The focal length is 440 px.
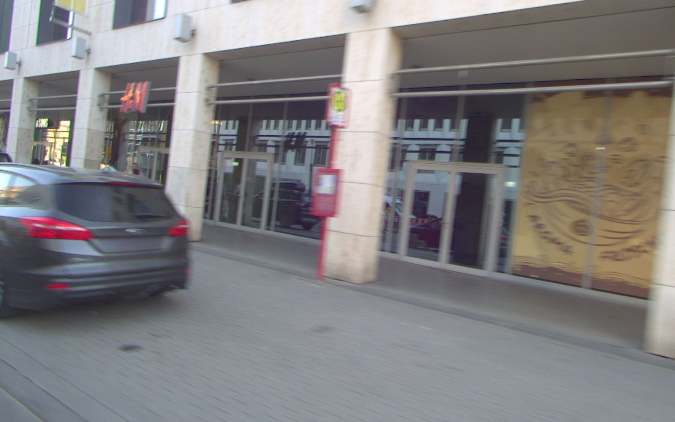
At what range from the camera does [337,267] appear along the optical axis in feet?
25.5

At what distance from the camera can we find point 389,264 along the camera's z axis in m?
10.5

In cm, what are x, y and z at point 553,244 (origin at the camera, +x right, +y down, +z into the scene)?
(439, 66, 872)

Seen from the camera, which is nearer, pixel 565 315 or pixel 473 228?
pixel 565 315

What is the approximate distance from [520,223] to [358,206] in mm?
3816

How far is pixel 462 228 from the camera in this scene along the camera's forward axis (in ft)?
42.0

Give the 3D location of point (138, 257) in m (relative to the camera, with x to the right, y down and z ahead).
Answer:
(-2.00, 0.46, 4.58)

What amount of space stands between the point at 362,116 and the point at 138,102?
7208mm

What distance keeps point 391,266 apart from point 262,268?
3.11 metres

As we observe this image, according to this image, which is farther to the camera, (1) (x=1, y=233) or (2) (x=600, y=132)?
(2) (x=600, y=132)

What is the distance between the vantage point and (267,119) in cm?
1773

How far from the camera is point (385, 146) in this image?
773 cm

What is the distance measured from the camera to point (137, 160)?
58.6ft

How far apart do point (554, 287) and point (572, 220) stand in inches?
52.9

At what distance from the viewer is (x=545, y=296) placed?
27.4ft

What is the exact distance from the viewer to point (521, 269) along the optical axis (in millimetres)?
9066

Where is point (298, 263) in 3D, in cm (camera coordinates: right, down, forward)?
(-80, 106, 927)

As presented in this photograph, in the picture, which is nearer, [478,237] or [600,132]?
[600,132]

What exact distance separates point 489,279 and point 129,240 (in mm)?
7381

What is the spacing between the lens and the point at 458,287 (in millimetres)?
8200

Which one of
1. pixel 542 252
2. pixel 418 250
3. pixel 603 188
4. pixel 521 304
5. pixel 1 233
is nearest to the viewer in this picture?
pixel 1 233

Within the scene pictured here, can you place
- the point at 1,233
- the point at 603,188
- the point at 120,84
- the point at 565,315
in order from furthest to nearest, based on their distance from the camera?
the point at 120,84 > the point at 603,188 > the point at 565,315 > the point at 1,233

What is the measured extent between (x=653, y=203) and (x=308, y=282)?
6410 mm
